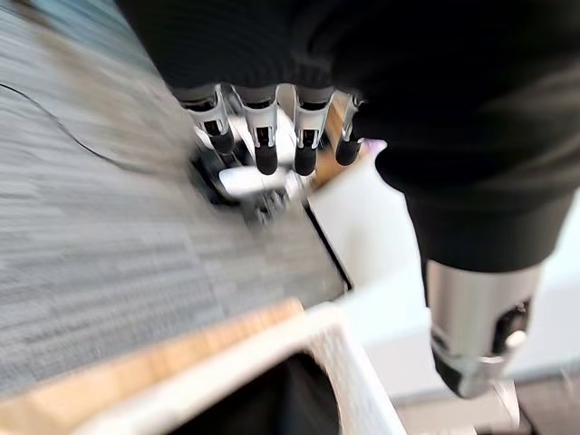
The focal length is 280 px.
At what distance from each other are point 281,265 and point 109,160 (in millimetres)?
773

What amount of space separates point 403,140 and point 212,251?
1.024 m

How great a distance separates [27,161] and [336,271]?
4.503ft

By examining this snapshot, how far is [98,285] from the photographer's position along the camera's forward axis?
69.7 cm

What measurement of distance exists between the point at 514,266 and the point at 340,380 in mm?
300

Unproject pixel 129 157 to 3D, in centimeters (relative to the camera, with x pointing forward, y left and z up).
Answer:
(93.3, 55.1, 24.9)

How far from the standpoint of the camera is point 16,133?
0.712m

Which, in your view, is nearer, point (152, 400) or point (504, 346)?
point (504, 346)

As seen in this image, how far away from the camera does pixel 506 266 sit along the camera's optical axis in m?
0.058

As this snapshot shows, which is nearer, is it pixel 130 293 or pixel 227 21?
pixel 227 21

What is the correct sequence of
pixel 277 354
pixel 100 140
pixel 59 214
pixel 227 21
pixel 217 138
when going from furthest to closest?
pixel 100 140
pixel 59 214
pixel 277 354
pixel 217 138
pixel 227 21

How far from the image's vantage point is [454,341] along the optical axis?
7.3cm

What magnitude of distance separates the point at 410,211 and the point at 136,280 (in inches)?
33.75

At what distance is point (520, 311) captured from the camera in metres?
0.062

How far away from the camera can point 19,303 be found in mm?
563

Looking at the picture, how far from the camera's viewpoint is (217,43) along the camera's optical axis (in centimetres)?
6.6

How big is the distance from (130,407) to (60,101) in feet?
3.389

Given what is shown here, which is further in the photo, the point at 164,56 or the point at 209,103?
the point at 209,103

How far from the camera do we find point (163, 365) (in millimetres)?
295

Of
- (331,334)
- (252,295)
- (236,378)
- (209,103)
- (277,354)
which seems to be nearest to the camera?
(209,103)

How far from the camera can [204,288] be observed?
92.9cm

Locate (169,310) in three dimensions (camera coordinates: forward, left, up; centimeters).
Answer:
(81.3, 36.4, -22.1)

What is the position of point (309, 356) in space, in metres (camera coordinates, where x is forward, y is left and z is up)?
(0.305, -0.013, -0.133)
